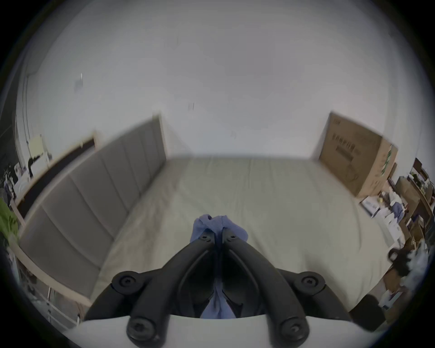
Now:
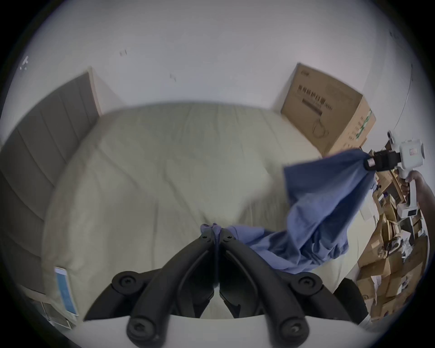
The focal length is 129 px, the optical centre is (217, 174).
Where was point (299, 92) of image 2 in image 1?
[333, 140]
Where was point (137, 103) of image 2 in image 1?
[202, 152]
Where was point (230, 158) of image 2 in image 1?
[286, 206]
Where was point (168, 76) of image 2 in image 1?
[230, 132]
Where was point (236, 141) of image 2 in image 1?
[288, 192]
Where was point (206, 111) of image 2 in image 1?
[262, 165]
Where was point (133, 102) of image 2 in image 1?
[199, 151]
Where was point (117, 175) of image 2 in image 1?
[204, 214]
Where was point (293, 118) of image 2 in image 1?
[330, 164]
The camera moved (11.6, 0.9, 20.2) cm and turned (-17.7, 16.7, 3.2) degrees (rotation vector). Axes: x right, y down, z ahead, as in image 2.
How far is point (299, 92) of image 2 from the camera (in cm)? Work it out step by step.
Same point in image 1: (333, 140)
Lens distortion: too large to triangulate
Depth ≈ 74.7 cm
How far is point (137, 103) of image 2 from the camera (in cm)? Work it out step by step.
Same point in image 1: (202, 152)
Lens distortion: too large to triangulate
Depth ≈ 70.6 cm
